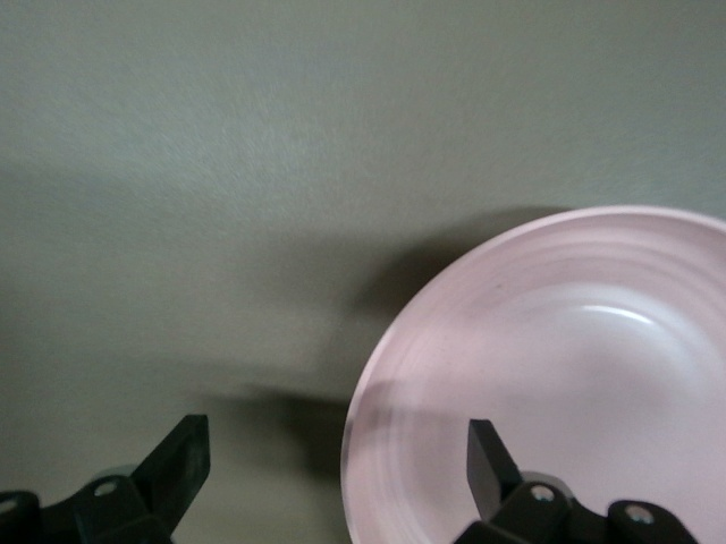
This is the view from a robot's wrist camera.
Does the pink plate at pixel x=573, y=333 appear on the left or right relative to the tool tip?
That's right.
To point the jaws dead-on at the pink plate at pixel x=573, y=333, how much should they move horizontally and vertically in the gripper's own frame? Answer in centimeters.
Shift 9.4 cm right and 3.8 cm up.
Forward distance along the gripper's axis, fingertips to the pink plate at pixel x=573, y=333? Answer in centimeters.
1.7 cm.
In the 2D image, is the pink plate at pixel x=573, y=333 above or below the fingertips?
The pink plate at pixel x=573, y=333 appears above the fingertips in the 2D image.
